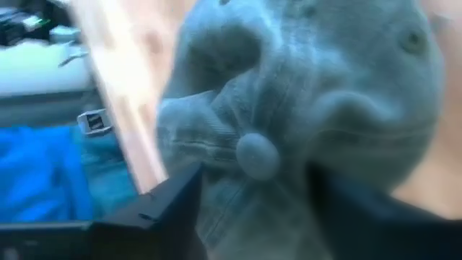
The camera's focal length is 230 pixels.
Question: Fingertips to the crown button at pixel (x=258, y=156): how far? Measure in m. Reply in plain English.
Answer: Estimated at 0.019 metres.

